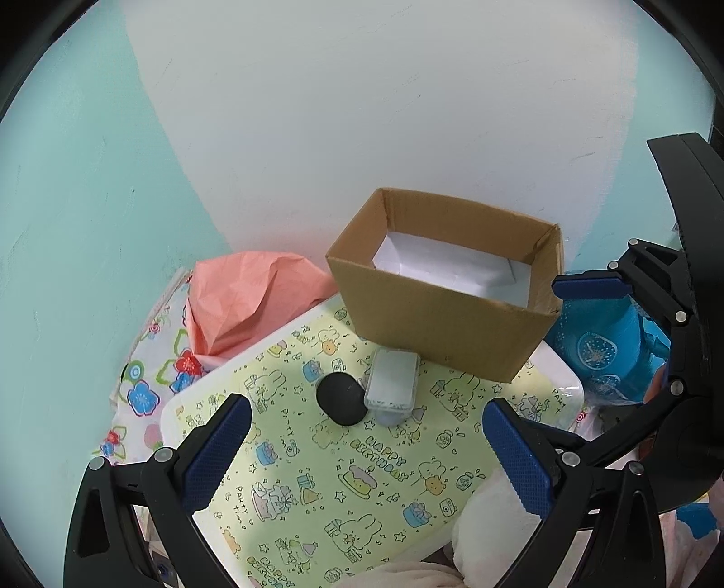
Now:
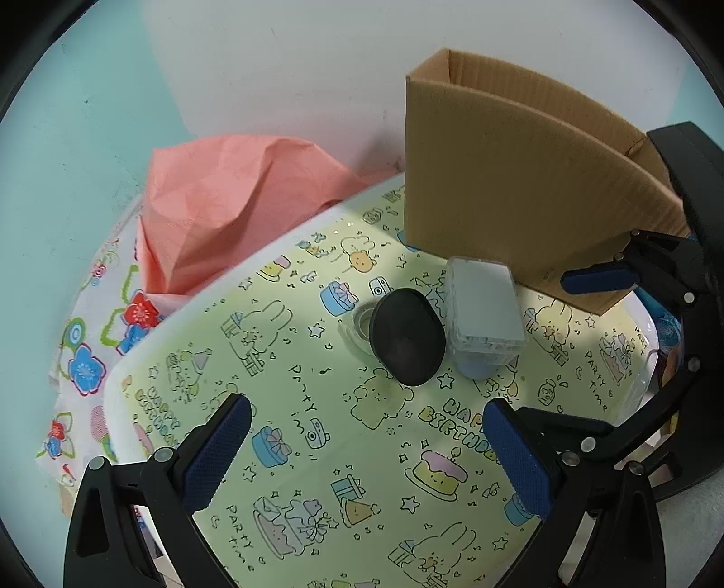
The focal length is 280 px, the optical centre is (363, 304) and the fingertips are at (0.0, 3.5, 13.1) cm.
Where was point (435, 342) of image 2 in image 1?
[357, 401]
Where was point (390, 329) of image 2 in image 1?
[333, 392]
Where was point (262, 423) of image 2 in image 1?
[263, 440]
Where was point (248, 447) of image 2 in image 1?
[253, 453]
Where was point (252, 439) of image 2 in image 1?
[256, 449]
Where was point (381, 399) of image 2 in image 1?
[329, 432]
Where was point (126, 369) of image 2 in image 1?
[180, 402]
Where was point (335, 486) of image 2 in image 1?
[298, 479]
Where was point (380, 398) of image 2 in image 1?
[329, 432]
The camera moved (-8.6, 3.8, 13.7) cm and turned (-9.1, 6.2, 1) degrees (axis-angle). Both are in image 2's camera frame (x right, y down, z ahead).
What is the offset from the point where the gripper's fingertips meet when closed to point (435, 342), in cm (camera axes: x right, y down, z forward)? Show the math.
In image 1: (357, 401)
Lens distortion: small
With the camera's turn undone = (357, 401) rotated by (9.1, -6.2, -1) degrees = (329, 354)
Disparity in x = 329 − 435 = -106 px
Pixels from centre = 329 − 363 = -34 px
Depth = (focal length × move right − pixels from centre × move ahead) / disparity = (280 × (-8.6) − (-34) × 13.7) / (-106) = (-2408 − (-465.8)) / (-106) = -1942.2 / (-106) = 18.3 cm
Right of the camera = (x − centre x) × depth / focal length = (435 − 363) × 18.3 / 280 = 4.7 cm
Down from the camera = (y − centre y) × depth / focal length = (342 − 304) × 18.3 / 280 = 2.5 cm
Offset = (right, down, depth) − fingertips = (4.7, 2.5, 18.3) − (0.0, 3.5, 13.1) = (4.7, -1.0, 5.2) cm
Between the fingers? no
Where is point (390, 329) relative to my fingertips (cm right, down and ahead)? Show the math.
In image 1: (333, 392)
Lens distortion: small
With the camera's turn undone = (333, 392) rotated by (9.1, -6.2, -1) degrees = (305, 347)
Disparity in x = 305 − 390 = -85 px
Pixels from centre = 305 − 363 = -58 px
Depth = (focal length × move right − pixels from centre × move ahead) / disparity = (280 × (-8.6) − (-58) × 13.7) / (-85) = (-2408 − (-794.6)) / (-85) = -1613.4 / (-85) = 19.0 cm
Right of the camera = (x − centre x) × depth / focal length = (390 − 363) × 19.0 / 280 = 1.8 cm
Down from the camera = (y − centre y) × depth / focal length = (329 − 304) × 19.0 / 280 = 1.7 cm
Offset = (right, down, depth) − fingertips = (1.8, 1.7, 19.0) − (0.0, 3.5, 13.1) = (1.8, -1.8, 5.9) cm
Between the fingers? no
